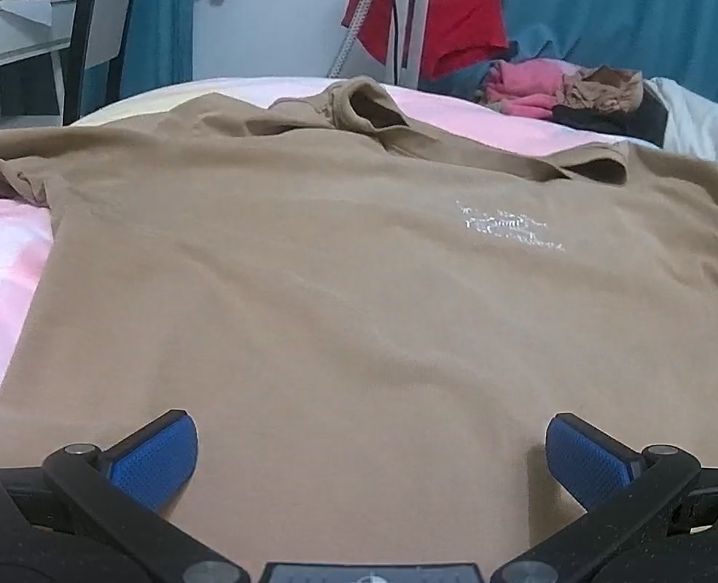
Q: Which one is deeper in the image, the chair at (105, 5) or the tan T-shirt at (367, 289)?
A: The chair
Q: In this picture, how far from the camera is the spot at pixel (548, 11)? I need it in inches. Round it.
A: Roughly 53 inches
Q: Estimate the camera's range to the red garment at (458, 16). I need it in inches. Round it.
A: Roughly 44 inches
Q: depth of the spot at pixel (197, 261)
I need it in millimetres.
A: Roughly 233 millimetres
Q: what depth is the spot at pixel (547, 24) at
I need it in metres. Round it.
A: Roughly 1.36 metres
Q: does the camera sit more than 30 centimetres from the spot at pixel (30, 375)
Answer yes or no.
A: No
